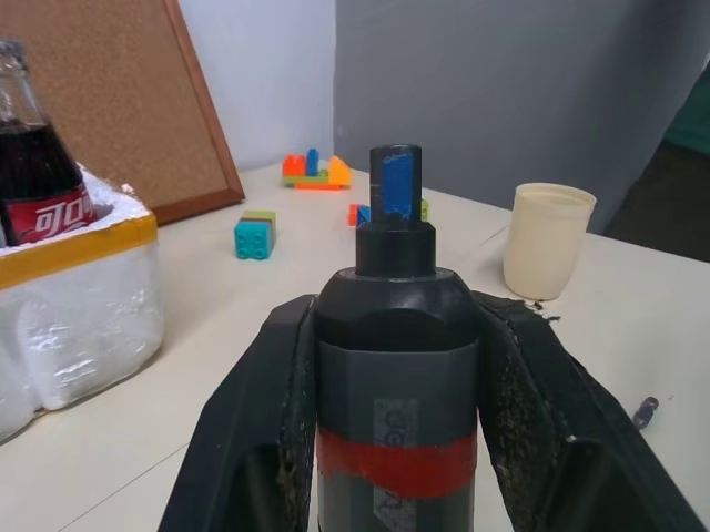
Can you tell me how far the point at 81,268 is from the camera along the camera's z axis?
24.0 centimetres

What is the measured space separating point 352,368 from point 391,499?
0.03m

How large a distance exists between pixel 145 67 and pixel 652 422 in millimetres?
692

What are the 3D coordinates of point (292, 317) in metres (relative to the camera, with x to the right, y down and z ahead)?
(-0.011, 0.009, 0.083)

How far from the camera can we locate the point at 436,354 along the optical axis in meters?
0.08

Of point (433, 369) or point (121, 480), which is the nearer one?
point (433, 369)

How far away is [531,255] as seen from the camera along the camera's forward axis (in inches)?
16.44

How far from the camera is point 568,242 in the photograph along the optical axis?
39.5 cm

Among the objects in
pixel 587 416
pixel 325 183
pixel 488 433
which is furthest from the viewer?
pixel 325 183

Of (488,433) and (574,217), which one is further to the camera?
(574,217)

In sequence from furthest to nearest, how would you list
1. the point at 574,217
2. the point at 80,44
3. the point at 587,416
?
the point at 80,44
the point at 574,217
the point at 587,416

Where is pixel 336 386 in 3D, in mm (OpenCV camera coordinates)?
(-3, 22, 83)

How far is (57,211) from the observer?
24.0 cm

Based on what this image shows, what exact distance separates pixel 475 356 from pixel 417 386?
12mm

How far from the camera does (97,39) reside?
55.1cm

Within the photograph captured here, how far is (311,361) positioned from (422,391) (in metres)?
0.02

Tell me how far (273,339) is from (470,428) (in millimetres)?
42

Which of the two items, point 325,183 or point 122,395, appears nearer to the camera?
point 122,395

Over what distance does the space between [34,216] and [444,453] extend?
0.817ft

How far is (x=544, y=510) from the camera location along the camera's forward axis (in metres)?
0.06

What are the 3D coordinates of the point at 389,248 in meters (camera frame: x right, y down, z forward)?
(0.007, -0.004, 0.080)

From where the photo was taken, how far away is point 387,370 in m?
0.08

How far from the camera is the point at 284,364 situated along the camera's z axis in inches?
2.72
